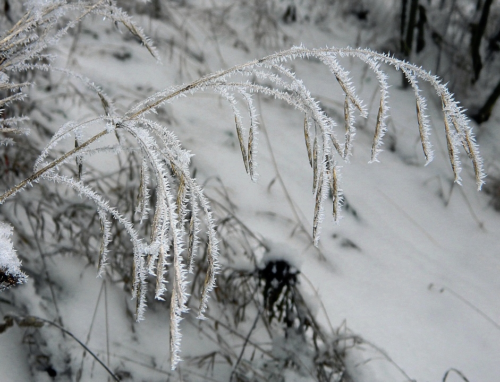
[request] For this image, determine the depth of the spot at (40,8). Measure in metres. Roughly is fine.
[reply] 0.20 m.
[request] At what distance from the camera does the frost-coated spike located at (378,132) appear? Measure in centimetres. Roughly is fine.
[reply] 18 cm.
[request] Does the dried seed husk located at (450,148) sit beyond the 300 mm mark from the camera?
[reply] Nope.
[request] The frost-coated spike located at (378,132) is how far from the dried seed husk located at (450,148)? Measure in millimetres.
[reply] 24 mm.
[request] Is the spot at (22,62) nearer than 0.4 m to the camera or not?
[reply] Yep.
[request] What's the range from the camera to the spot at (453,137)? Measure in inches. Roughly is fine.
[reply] 7 in.
